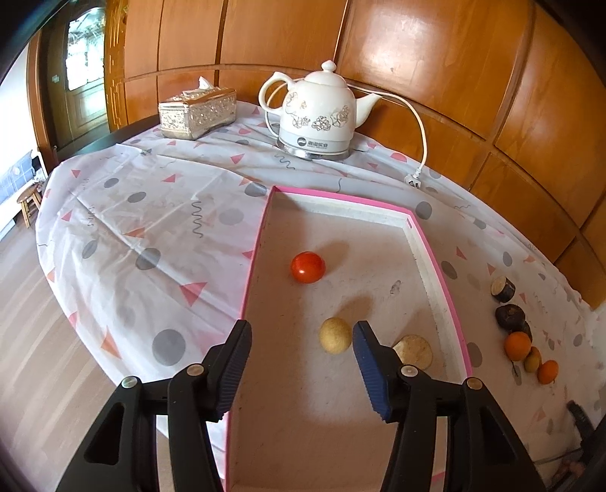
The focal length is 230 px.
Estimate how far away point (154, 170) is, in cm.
32.3
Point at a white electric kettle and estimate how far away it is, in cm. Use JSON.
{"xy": [320, 113], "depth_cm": 33.9}
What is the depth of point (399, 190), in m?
0.330
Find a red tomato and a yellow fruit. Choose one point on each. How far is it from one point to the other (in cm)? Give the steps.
Red tomato: at (308, 267), depth: about 20.0 cm
Yellow fruit: at (335, 332), depth: about 16.2 cm
Difference across the image: about 5.0 cm
Depth difference = 20.0 - 16.2 = 3.8 cm
Straight-line distance = sqrt(difference across the image^2 + depth difference^2) = sqrt(5.0^2 + 3.8^2) = 6.3 cm
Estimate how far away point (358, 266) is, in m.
0.238
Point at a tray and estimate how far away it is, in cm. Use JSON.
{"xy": [303, 424], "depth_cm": 13.4}
